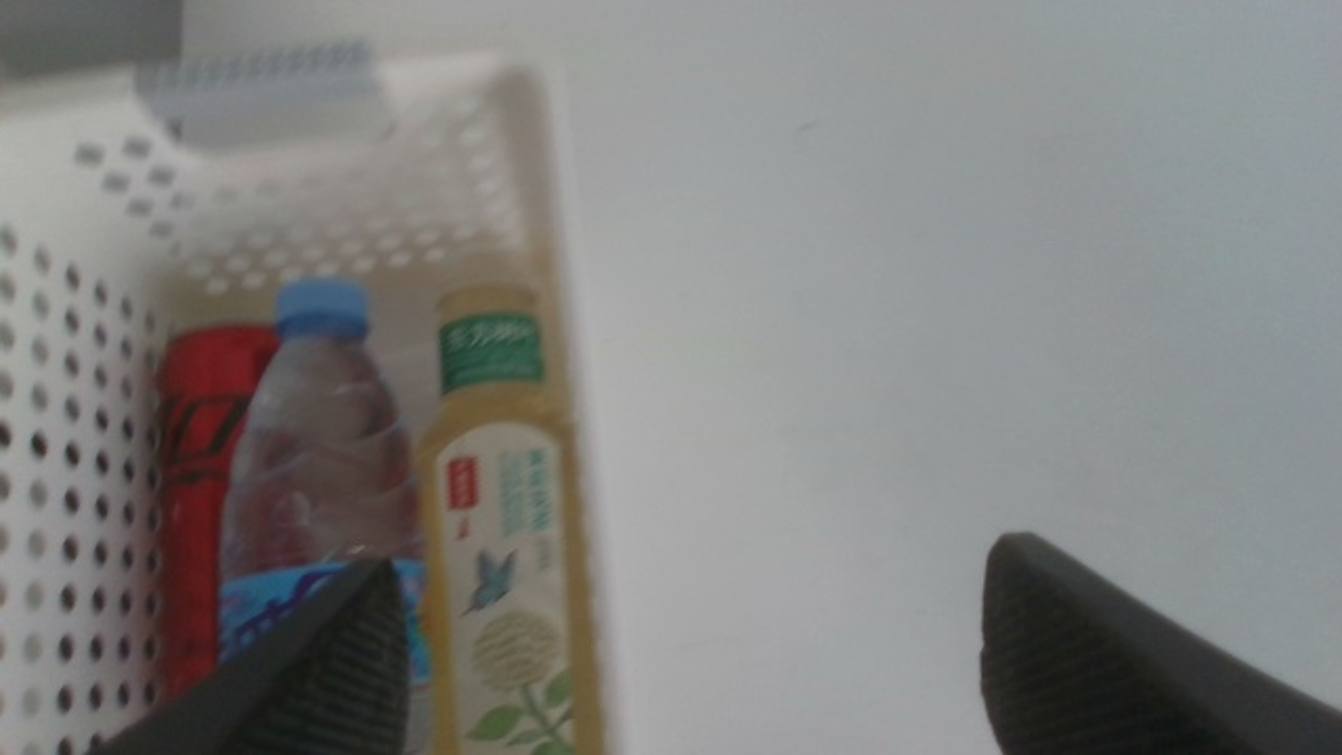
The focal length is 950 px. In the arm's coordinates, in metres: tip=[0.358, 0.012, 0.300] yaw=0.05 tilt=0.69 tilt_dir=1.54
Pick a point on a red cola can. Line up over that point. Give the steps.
Red cola can: pixel (204, 504)
Where the gripper would land: (649, 672)
Error right in the image ≈ -0.160 m
Error up in the image ≈ 0.061 m
Image right, in the arm's axes = (cos(yaw), sin(yaw)) = (cos(0.05), sin(0.05)) = (0.999, 0.050)
Image up, in the arm's axes = (-sin(yaw), cos(yaw)) = (-0.050, 0.999)
Move = error right · image right + error up · image up = -0.160 · (0.999, 0.050) + 0.061 · (-0.050, 0.999) = (-0.163, 0.053) m
New position = tip + move = (0.358, 0.012) + (-0.163, 0.053) = (0.195, 0.065) m
Distance to move = √((-0.163)² + 0.053²) = 0.171 m
Already lined up (within 0.02 m)? 0.171 ≥ 0.02, so no
